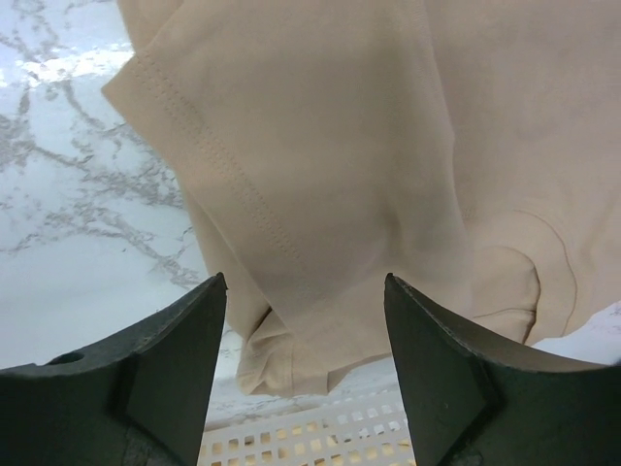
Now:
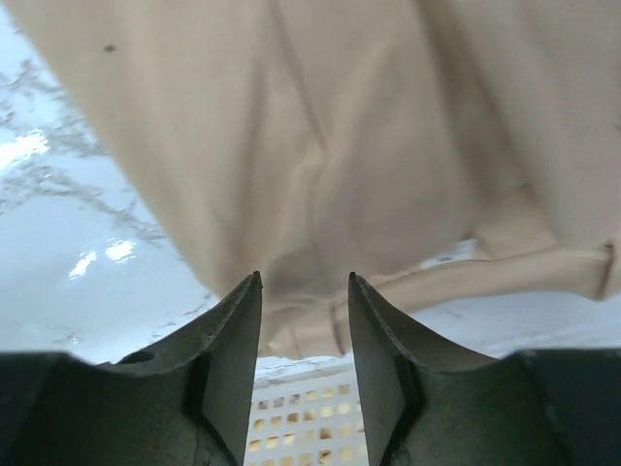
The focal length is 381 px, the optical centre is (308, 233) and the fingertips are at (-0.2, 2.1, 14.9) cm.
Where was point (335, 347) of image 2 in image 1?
[324, 384]
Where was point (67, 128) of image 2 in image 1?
[145, 178]
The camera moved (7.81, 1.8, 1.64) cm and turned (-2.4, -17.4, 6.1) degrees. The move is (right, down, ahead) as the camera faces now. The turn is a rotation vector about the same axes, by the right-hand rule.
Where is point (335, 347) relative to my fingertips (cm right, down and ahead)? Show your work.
Match in image 1: (324, 384)
Lens distortion: small
With the camera's turn undone = (324, 384) rotated by (2.4, 17.4, -6.1) degrees = (460, 366)
Disparity in x = 460 - 335 = 125 px
Pixels from centre = 460 - 308 = 152 px
Depth = (focal length * move right - pixels from centre * move ahead) / disparity = (381 * 7.81 - 152 * 1.64) / 125 = (2975.61 - 249.28) / 125 = 2726.33 / 125 = 21.8 cm
Right of the camera = (x - centre x) * depth / focal length = (335 - 308) * 21.8 / 381 = 1.5 cm
Down from the camera = (y - centre y) * depth / focal length = (347 - 233) * 21.8 / 381 = 6.5 cm
Offset = (right, down, depth) - fingertips = (1.5, 6.5, 21.8) - (-0.2, 2.1, 14.9) = (1.7, 4.4, 6.9) cm
If I closed now, would that point be between the fingertips? no
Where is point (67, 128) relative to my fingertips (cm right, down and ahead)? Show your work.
Match in image 1: (145, 178)
Lens distortion: small
With the camera's turn undone = (145, 178) rotated by (2.4, 17.4, -6.1) degrees = (264, 177)
Disparity in x = 264 - 67 = 197 px
Pixels from centre = 264 - 308 = -44 px
Depth = (focal length * move right - pixels from centre * move ahead) / disparity = (381 * 7.81 - (-44) * 1.64) / 197 = (2975.61 - (-72.16)) / 197 = 3047.77 / 197 = 15.5 cm
Right of the camera ≈ -10.0 cm
Down from the camera ≈ -4.3 cm
Offset = (right, down, depth) - fingertips = (-10.0, -4.3, 15.5) - (-0.2, 2.1, 14.9) = (-9.8, -6.4, 0.6) cm
If I closed now, would that point be between the fingertips? no
